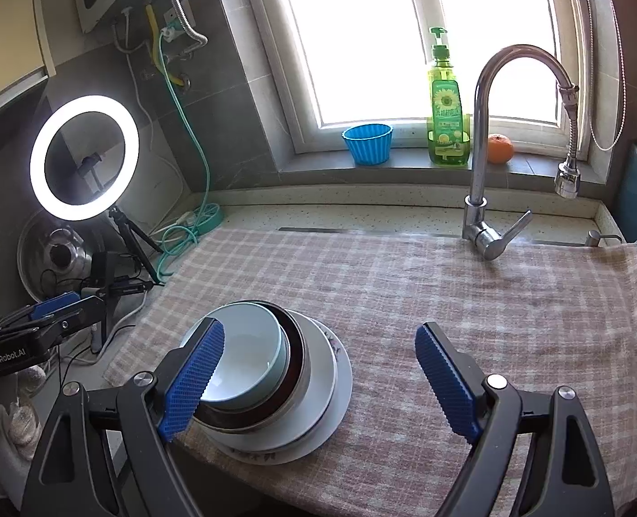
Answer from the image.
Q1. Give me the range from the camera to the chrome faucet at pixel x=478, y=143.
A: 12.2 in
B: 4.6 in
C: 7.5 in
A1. A

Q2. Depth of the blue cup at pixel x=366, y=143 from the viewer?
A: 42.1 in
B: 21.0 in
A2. B

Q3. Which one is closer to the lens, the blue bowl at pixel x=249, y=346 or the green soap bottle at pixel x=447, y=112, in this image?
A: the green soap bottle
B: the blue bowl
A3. B

